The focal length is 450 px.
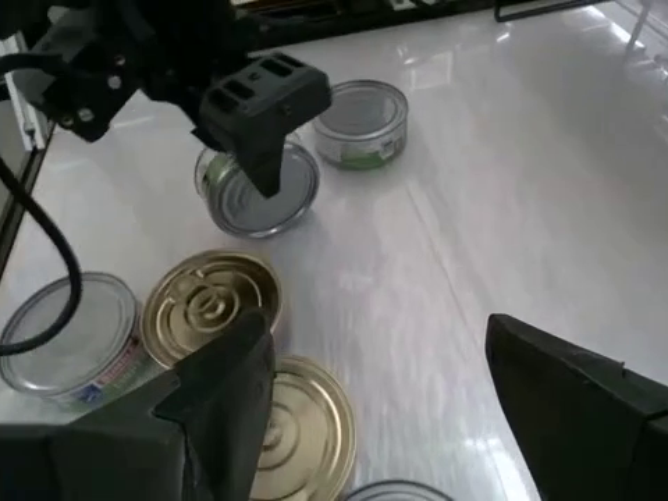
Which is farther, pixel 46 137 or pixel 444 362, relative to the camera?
pixel 46 137

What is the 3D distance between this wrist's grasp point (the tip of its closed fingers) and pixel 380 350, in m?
0.19

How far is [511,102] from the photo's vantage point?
0.43 metres

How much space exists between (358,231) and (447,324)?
10.2cm

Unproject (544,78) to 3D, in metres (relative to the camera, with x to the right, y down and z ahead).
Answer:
(0.213, -0.173, 0.446)

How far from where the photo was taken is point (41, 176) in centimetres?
44.0

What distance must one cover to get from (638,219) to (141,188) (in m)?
0.41

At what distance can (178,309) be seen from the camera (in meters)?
0.27

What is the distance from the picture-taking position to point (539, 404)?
8.1 centimetres

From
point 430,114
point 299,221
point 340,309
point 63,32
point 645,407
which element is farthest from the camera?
point 430,114

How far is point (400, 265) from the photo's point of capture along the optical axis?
0.33 meters

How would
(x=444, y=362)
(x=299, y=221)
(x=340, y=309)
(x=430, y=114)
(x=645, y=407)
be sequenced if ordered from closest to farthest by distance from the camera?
(x=645, y=407) < (x=444, y=362) < (x=340, y=309) < (x=299, y=221) < (x=430, y=114)

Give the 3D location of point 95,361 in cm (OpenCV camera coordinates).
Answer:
(-14.2, 6.6, 26.7)

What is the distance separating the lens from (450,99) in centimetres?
44.0

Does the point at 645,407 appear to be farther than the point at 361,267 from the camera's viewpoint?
No

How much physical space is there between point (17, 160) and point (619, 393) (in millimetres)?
545

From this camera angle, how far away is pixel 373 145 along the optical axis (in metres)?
0.37

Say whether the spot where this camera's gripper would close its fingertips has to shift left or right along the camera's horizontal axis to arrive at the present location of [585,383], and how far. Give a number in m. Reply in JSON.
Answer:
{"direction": "right", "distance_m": 0.026}

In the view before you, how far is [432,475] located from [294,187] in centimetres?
22.3

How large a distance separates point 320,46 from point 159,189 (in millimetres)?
264

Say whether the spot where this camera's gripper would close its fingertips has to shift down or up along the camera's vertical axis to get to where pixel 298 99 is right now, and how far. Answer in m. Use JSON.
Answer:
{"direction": "up", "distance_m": 0.087}

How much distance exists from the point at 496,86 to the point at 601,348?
285mm

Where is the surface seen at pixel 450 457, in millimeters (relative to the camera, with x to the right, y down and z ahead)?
(65, 115, 245)

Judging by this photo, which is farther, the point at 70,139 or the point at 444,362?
the point at 70,139

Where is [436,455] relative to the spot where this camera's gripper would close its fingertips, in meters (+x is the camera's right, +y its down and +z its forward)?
(0.044, 0.095, 0.138)

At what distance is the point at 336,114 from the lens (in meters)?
0.39

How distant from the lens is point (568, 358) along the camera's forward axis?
0.08 m
